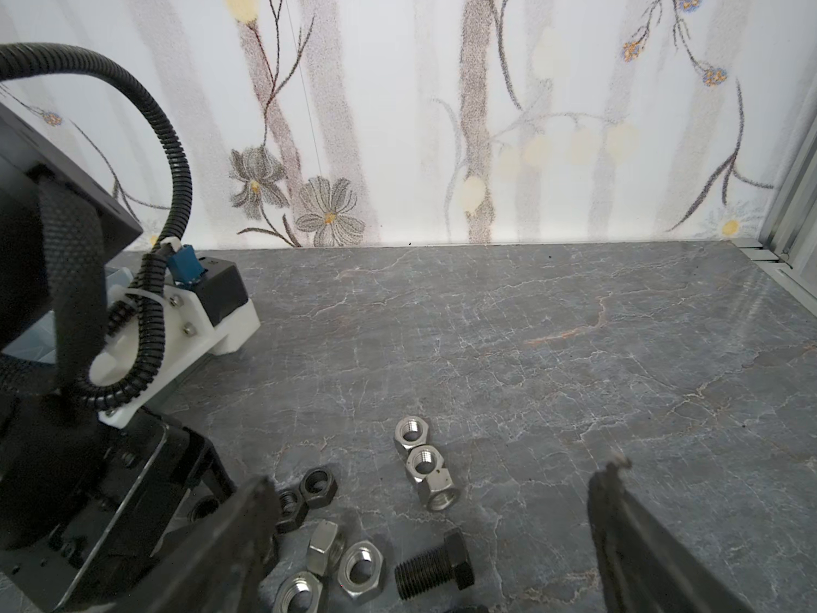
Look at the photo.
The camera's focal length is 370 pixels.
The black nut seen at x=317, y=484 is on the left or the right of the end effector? left
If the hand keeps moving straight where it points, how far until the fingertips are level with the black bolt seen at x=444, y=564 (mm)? 53 millimetres
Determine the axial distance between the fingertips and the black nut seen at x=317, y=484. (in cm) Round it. 11 centimetres
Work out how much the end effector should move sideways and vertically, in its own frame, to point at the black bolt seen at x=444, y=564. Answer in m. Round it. 0.01 metres right / 0.12 metres down
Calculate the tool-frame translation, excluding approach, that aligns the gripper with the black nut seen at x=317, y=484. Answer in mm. 73 millimetres left / 135 millimetres down
